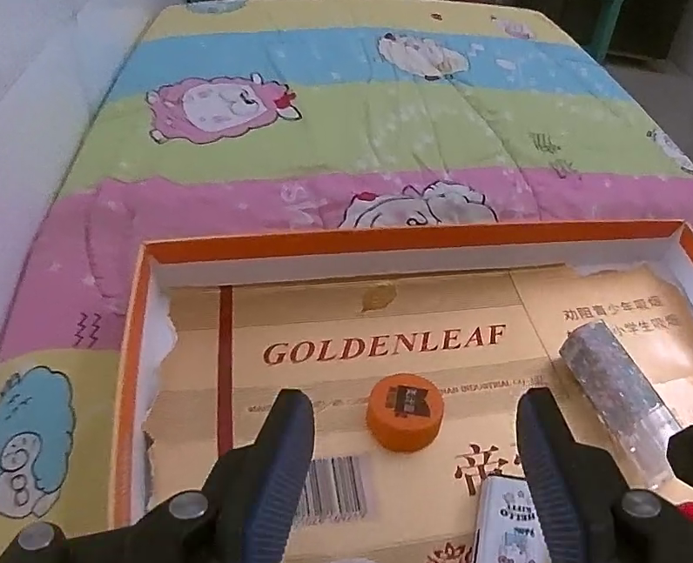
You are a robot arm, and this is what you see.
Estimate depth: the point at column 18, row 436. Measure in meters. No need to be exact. 0.20 m
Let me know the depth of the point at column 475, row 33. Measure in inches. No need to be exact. 21 in
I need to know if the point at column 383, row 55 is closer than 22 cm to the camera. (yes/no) no
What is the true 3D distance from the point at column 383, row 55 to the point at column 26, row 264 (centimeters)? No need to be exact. 35 cm
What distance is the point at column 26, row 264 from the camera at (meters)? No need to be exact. 0.28 m
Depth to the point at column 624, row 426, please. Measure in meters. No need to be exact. 0.20 m
